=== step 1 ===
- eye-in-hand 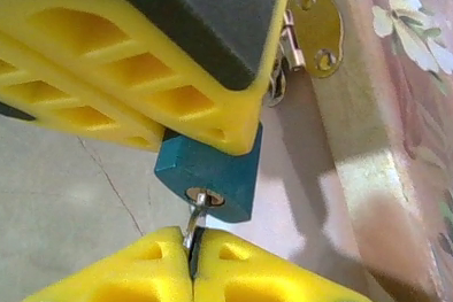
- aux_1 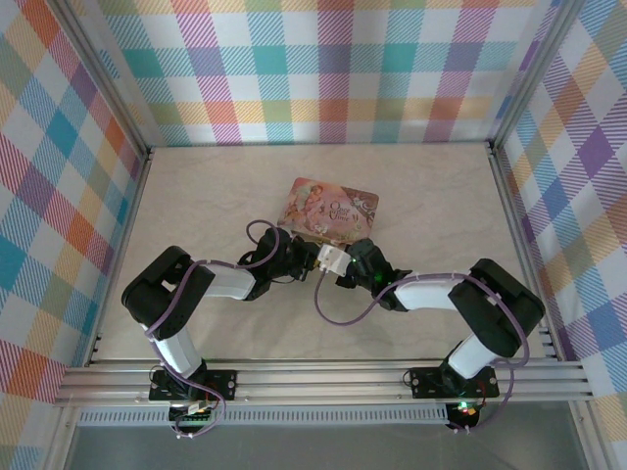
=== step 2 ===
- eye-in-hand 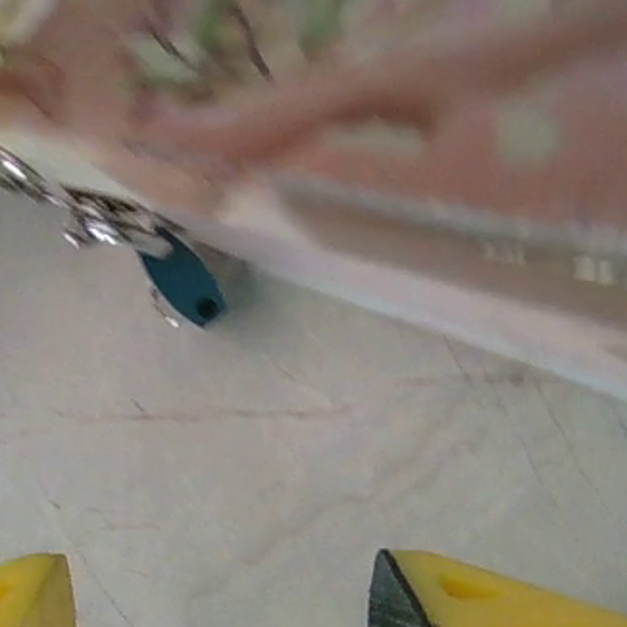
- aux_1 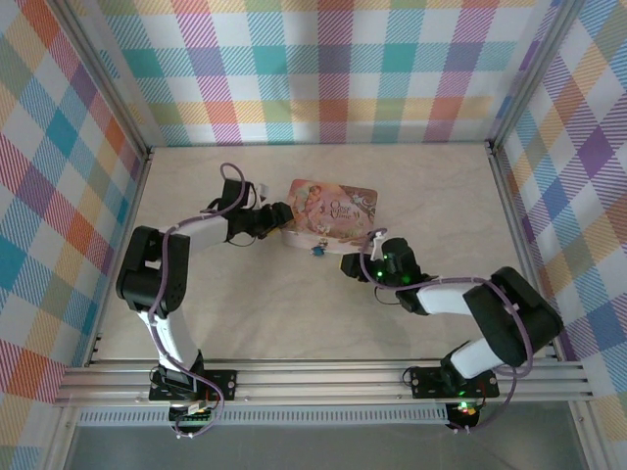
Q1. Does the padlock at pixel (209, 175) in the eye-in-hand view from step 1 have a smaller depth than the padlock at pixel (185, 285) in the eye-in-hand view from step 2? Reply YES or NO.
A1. YES.

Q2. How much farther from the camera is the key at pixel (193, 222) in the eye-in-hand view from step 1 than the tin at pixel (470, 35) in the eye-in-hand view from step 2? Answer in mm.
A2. 31

